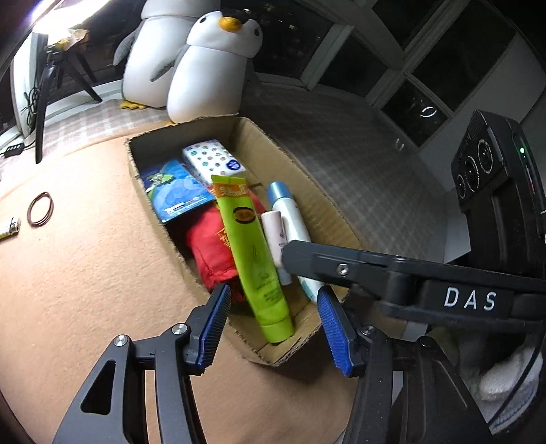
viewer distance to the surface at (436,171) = 100.8cm.
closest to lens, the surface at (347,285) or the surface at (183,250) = The surface at (347,285).
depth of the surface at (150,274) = 18.3cm.
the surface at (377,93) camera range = 101.9cm.
